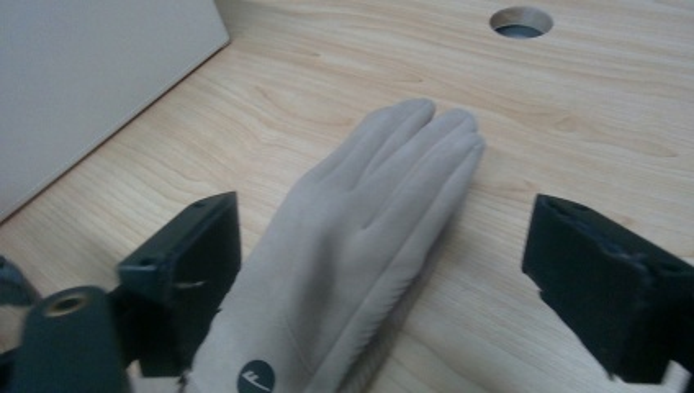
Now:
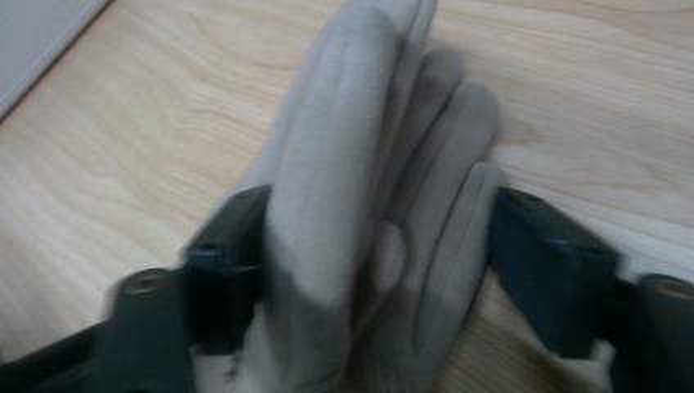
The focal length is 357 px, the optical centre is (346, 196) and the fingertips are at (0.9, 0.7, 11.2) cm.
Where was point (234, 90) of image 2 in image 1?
[294, 134]
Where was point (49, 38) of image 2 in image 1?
[149, 91]
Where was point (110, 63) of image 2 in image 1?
[195, 111]
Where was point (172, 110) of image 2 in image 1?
[249, 143]
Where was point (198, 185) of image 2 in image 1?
[273, 187]
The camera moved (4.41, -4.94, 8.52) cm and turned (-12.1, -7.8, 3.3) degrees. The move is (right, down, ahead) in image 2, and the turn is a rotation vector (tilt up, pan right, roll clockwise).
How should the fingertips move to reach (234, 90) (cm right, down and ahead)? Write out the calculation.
In image 1: (294, 134)
Lens distortion: small
With the camera's turn undone = (294, 134) rotated by (12.1, 7.8, -3.3) degrees = (336, 55)
Disparity in x = 336 - 234 = 102 px
Pixels from centre = 336 - 346 = -10 px
Depth = (focal length · move right - pixels from centre · move ahead) / disparity = (357 · 4.41 - (-10) · 8.52) / 102 = (1574.37 - (-85.2)) / 102 = 1659.57 / 102 = 16.3 cm
Right of the camera = (x - centre x) · depth / focal length = (234 - 346) · 16.3 / 357 = -5.1 cm
Down from the camera = (y - centre y) · depth / focal length = (90 - 196) · 16.3 / 357 = -4.8 cm
Offset = (right, down, depth) - fingertips = (-5.1, -4.8, 16.3) - (0.9, 0.7, 11.2) = (-6.0, -5.5, 5.1) cm
Between the fingers? no
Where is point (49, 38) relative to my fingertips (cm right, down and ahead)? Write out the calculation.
In image 1: (149, 91)
Lens distortion: small
With the camera's turn undone = (149, 91) rotated by (12.1, 7.8, -3.3) degrees = (187, 24)
Disparity in x = 187 - 49 = 138 px
Pixels from centre = 187 - 346 = -159 px
Depth = (focal length · move right - pixels from centre · move ahead) / disparity = (357 · 4.41 - (-159) · 8.52) / 138 = (1574.37 - (-1354.68)) / 138 = 2929.05 / 138 = 21.2 cm
Right of the camera ≈ -17.8 cm
Down from the camera ≈ -9.5 cm
Offset = (right, down, depth) - fingertips = (-17.8, -9.5, 21.2) - (0.9, 0.7, 11.2) = (-18.7, -10.2, 10.0) cm
Between the fingers? no
